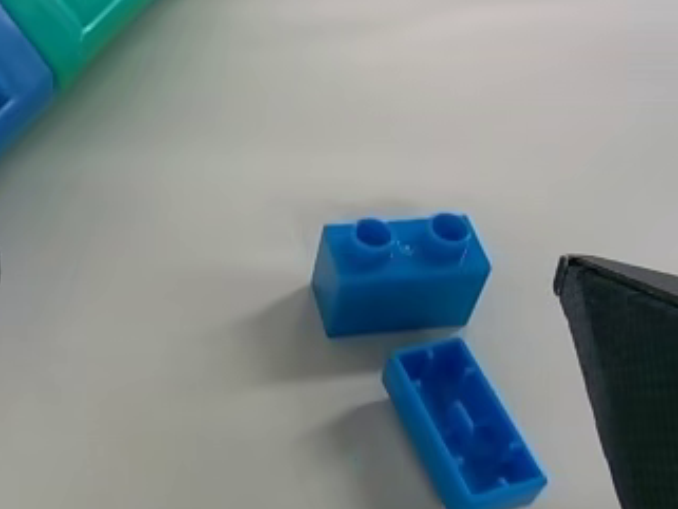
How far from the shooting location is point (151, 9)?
10.13 inches

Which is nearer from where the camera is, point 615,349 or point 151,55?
point 615,349

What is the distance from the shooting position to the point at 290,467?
16.6 cm

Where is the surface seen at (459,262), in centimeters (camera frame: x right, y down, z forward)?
(2.5, 0.2, 18.3)

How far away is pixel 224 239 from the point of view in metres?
0.20

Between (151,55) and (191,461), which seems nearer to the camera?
(191,461)

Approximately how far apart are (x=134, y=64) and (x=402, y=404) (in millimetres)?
132

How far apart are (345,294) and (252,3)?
5.10 inches

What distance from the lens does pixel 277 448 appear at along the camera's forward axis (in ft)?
0.55

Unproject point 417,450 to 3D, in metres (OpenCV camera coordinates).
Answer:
(0.015, 0.040, 0.173)

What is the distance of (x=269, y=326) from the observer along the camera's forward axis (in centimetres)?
18.8

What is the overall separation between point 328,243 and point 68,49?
77mm

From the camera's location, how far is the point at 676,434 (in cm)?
8.3

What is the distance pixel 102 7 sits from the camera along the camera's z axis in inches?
8.08

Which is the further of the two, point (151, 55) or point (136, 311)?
point (151, 55)

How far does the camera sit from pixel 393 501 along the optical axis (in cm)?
16.5

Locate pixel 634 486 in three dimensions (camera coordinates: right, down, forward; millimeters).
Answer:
(30, 24, 91)

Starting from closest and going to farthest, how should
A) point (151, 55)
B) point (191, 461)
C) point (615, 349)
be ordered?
point (615, 349) < point (191, 461) < point (151, 55)

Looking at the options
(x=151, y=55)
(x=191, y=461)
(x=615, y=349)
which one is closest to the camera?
(x=615, y=349)

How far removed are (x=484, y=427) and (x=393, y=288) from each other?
3.4 cm

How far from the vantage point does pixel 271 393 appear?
17.7cm

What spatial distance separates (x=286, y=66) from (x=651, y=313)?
0.18 meters
